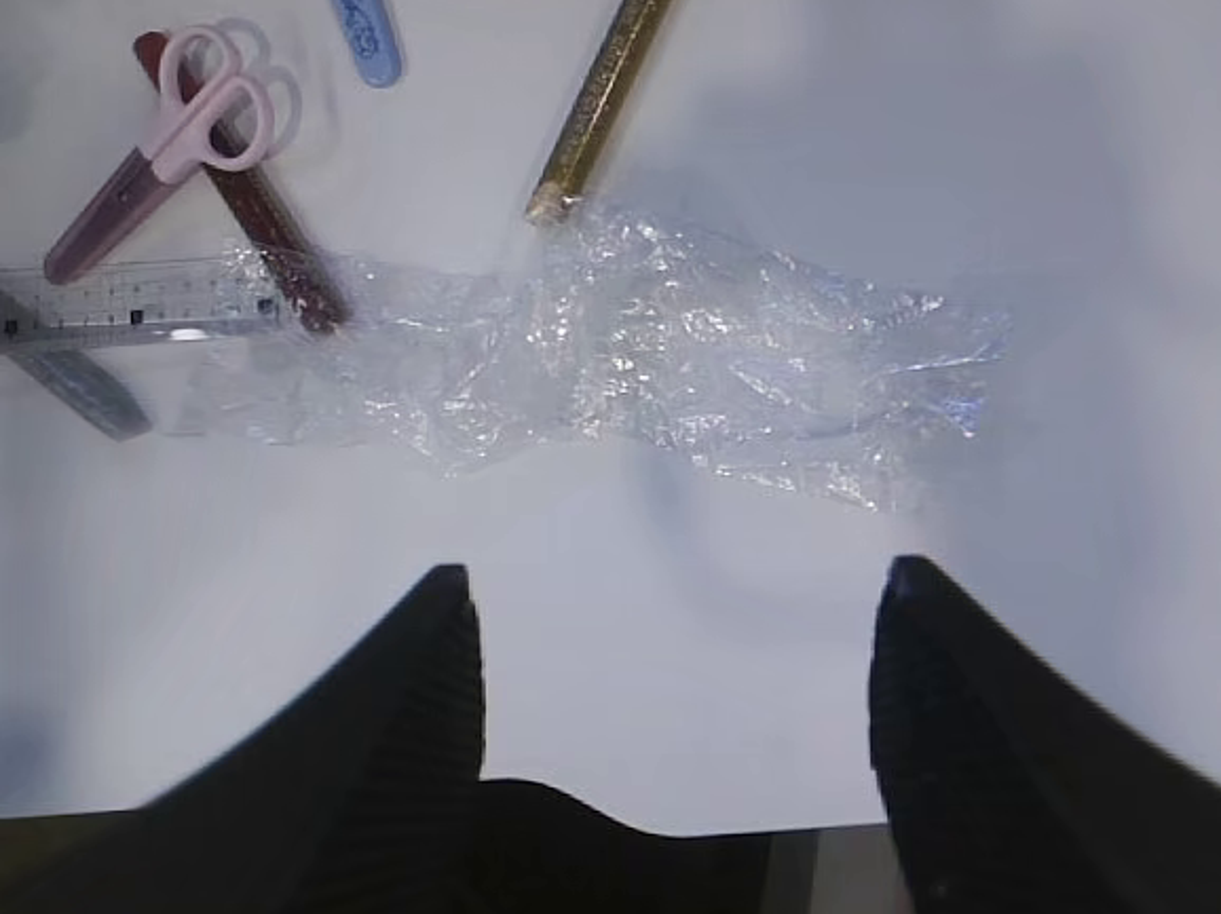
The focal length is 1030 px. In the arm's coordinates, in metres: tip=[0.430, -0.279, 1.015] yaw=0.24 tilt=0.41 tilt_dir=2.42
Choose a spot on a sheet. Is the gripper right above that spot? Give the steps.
Sheet: pixel (636, 359)
Where the gripper would land: (823, 386)
Error right in the picture ≈ -0.064 m
Error up in the picture ≈ 0.007 m
Picture right, in the arm's axes = (cos(yaw), sin(yaw)) = (cos(0.24), sin(0.24)) = (0.971, 0.238)
Picture up, in the arm's axes = (-sin(yaw), cos(yaw)) = (-0.238, 0.971)
Move = error right × picture right + error up × picture up = -0.064 × (0.971, 0.238) + 0.007 × (-0.238, 0.971) = (-0.064, -0.008) m
Goal = tip + move = (0.430, -0.279) + (-0.064, -0.008) = (0.366, -0.287) m
Distance to move = √((-0.064)² + (-0.008)²) = 0.064 m
Lined up (within 0.02 m)? 0.064 ≥ 0.02, so no
